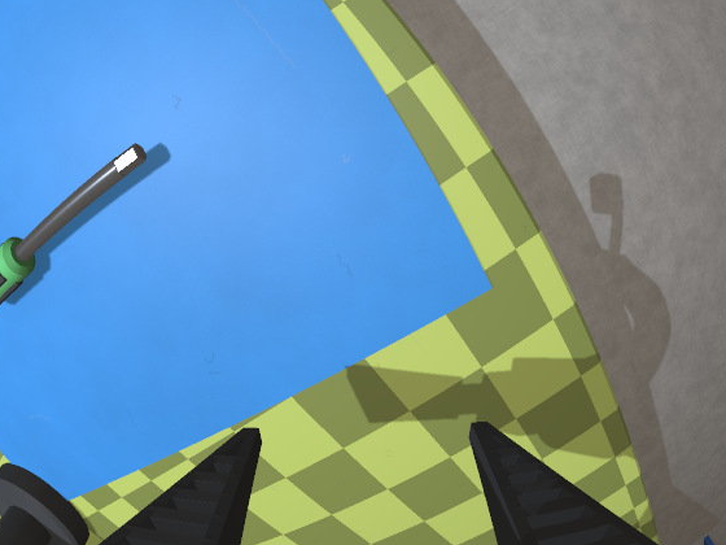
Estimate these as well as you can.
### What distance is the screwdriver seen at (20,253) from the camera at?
~5.2 inches

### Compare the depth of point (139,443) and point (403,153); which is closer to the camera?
point (403,153)

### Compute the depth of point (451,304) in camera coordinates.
~6.1 inches

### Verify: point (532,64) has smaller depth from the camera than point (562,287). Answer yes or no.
no

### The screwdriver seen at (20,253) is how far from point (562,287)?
~9.1 inches

